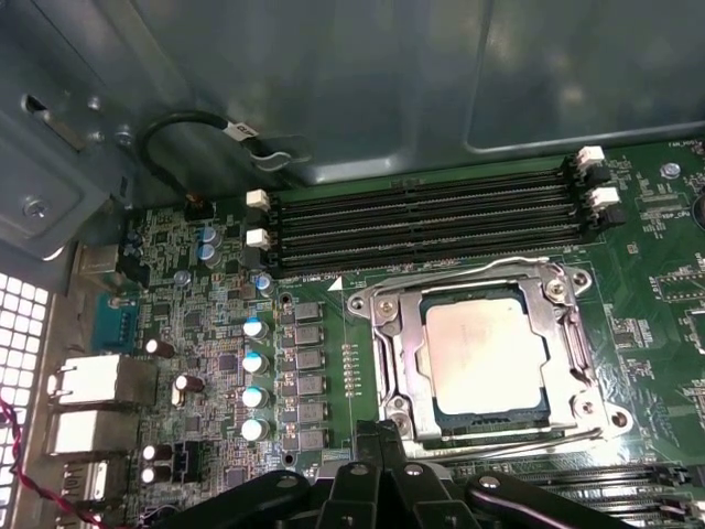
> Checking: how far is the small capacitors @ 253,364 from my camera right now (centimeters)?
17.7 centimeters.
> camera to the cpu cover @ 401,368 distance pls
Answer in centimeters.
17.3 centimeters.
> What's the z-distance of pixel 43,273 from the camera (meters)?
0.166 meters.
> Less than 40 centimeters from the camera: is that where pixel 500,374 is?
Yes.
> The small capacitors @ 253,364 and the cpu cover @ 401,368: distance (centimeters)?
6.0 centimeters.
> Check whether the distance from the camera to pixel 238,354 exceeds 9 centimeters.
Yes.
